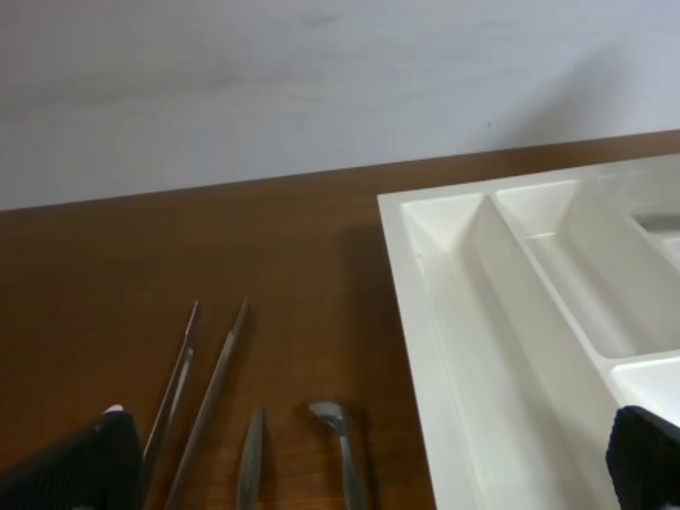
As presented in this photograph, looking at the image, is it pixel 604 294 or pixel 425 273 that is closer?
pixel 604 294

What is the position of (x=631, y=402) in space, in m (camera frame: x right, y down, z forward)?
(0.145, 0.073, 0.234)

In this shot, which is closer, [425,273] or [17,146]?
[425,273]

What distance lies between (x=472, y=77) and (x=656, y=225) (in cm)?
26.1

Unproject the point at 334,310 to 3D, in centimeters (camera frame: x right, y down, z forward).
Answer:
(-0.3, 4.3, 38.7)

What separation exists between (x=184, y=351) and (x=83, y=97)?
1.197 feet

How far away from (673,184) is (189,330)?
415 millimetres

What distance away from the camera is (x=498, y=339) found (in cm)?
33.2

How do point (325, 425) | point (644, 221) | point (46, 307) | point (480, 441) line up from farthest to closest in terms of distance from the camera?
point (46, 307) → point (644, 221) → point (325, 425) → point (480, 441)

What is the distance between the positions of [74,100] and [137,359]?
1.163ft

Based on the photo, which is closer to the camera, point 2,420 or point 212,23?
point 2,420

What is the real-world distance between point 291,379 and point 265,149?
34.6 cm

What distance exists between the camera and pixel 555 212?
16.16 inches

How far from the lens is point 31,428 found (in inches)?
13.07

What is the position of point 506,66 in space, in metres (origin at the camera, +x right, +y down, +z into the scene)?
(0.189, -0.213, 0.551)

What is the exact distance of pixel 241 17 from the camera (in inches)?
21.07

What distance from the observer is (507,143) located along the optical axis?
59.2 centimetres

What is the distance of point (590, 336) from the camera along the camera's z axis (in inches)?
12.69

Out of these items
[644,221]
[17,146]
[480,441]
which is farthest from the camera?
[17,146]

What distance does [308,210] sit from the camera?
531 millimetres

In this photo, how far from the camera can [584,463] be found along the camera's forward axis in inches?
9.66

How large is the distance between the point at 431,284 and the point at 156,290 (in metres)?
0.238

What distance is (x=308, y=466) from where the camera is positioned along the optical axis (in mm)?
274
